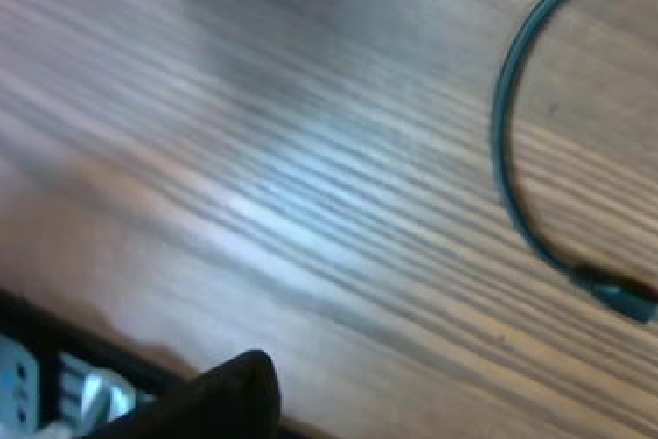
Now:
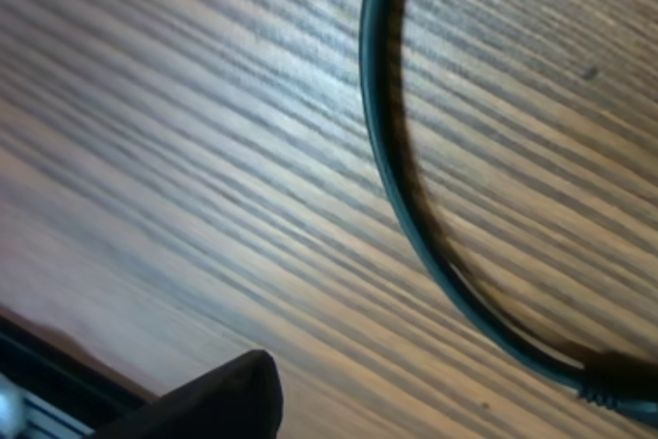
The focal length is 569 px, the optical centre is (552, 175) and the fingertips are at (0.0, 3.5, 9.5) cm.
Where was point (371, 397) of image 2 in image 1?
[419, 349]
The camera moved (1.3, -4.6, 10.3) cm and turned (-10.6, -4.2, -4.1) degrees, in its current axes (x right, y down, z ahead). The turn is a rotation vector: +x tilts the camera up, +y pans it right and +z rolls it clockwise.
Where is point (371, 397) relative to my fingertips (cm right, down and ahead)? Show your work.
In image 1: (419, 349)
Lens distortion: small
With the camera's turn undone = (419, 349) rotated by (10.6, 4.2, 4.1) degrees = (459, 229)
Disparity in y = 229 - 397 = -168 px
Pixels from centre = 229 - 175 = 54 px
Depth = (focal length * move down - pixels from centre * move ahead) / disparity = (569 * (-4.6) - 54 * 10.3) / (-168) = (-2617.4 - 556.2) / (-168) = -3173.6 / (-168) = 18.9 cm
Right of the camera = (x - centre x) * depth / focal length = (371 - 552) * 18.9 / 569 = -6.0 cm
Down from the camera = (y - centre y) * depth / focal length = (397 - 175) * 18.9 / 569 = 7.4 cm
From the fingertips = (right, down, depth) - fingertips = (-6.0, 7.4, 18.9) - (0.0, 3.5, 9.5) = (-6.0, 3.9, 9.4) cm
Between the fingers? no
